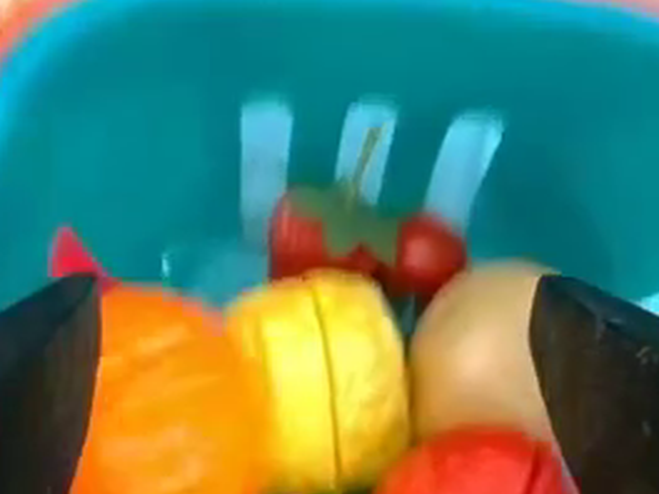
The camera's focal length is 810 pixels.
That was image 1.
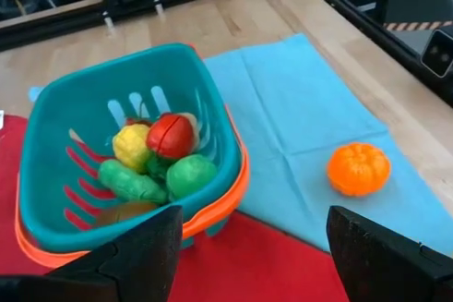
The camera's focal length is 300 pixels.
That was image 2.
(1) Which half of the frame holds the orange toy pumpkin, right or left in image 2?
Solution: Right.
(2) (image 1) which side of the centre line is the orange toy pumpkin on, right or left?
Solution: Left.
